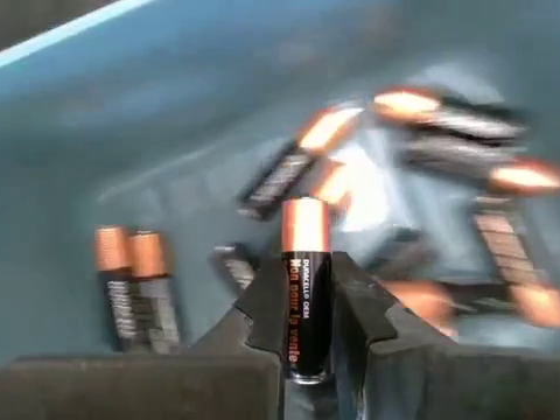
The z-distance from the camera to the spot at (334, 277) is 9 cm.
The z-distance from the camera to the spot at (433, 182) is 15 cm.
The z-distance from the camera to the spot at (523, 37) is 13 cm.
